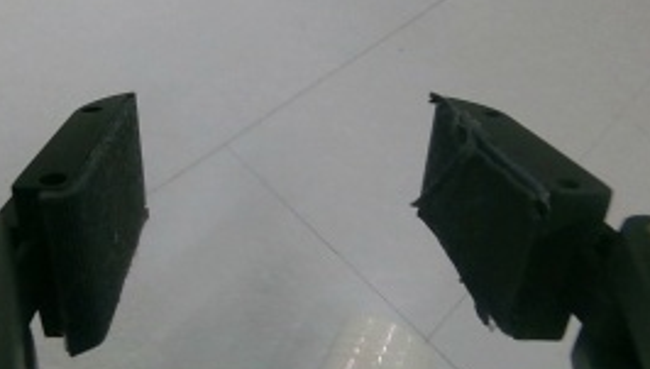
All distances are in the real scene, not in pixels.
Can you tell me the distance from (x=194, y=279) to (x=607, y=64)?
21.4cm

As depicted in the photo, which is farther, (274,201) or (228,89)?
(228,89)

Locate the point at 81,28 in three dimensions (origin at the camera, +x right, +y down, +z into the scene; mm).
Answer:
(-97, -63, 200)

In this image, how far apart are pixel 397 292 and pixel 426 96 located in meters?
0.088

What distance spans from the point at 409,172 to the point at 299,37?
0.246ft

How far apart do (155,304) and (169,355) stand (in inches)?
0.62

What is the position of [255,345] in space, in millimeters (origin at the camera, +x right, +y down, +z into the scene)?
(-20, 46, 151)

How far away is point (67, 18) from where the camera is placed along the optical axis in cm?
20.1

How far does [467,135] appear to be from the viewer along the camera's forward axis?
100mm

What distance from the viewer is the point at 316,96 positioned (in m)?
0.209

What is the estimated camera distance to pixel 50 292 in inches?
2.99

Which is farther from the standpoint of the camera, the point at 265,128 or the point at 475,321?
the point at 265,128

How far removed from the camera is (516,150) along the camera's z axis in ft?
0.303

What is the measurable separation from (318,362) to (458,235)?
0.228 feet

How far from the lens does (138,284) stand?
0.496 ft

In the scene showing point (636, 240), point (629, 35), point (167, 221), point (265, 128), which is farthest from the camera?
point (629, 35)

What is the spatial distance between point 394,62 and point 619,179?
3.86 inches

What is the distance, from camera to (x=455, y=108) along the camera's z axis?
0.106 metres

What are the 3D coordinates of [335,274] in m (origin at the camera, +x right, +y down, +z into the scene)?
(0.003, 0.029, 0.170)

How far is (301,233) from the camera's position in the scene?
0.573 ft

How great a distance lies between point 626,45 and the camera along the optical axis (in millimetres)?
273

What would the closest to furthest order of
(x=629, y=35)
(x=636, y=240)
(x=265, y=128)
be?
1. (x=636, y=240)
2. (x=265, y=128)
3. (x=629, y=35)

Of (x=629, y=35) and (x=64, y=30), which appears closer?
(x=64, y=30)
